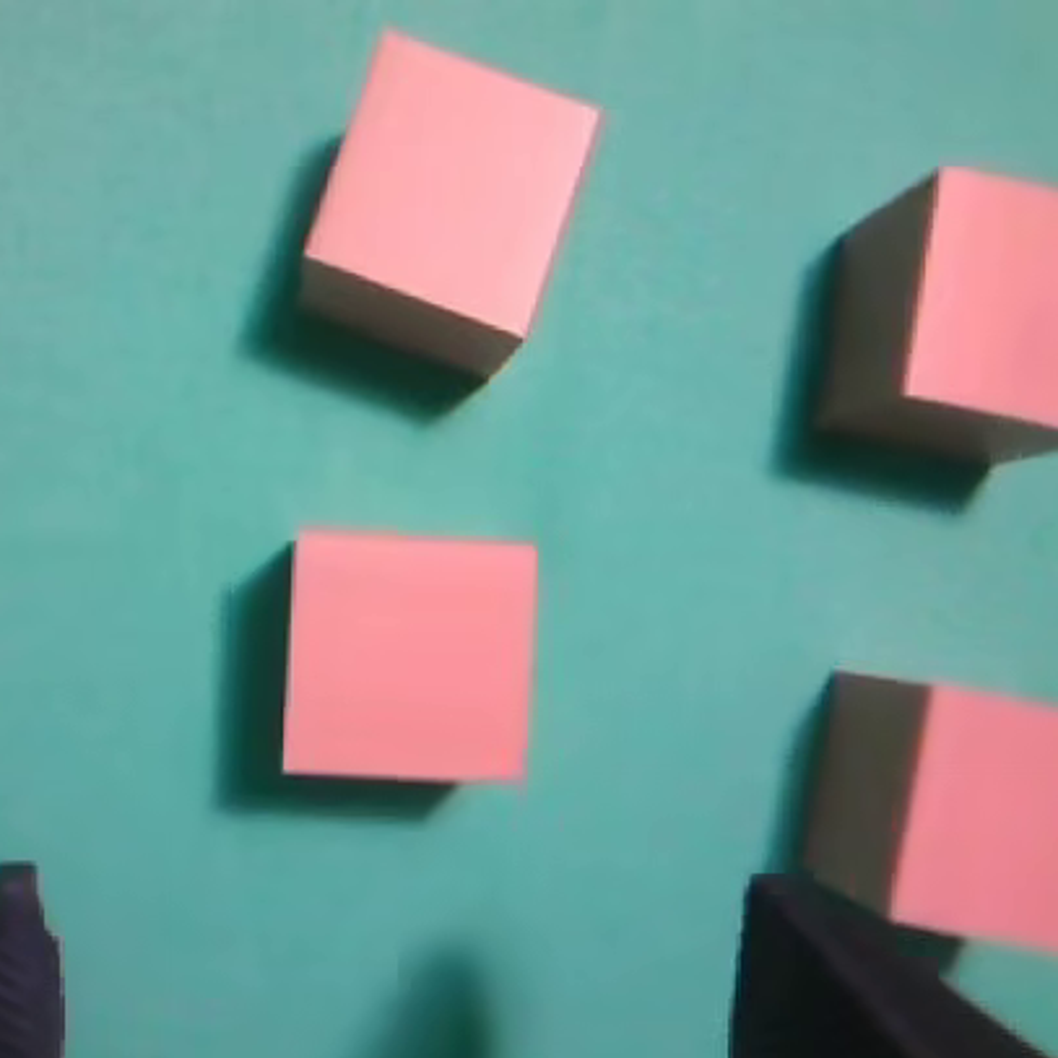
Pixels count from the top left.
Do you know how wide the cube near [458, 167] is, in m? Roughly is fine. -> 0.03 m.
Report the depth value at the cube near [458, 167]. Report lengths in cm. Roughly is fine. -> 16 cm.
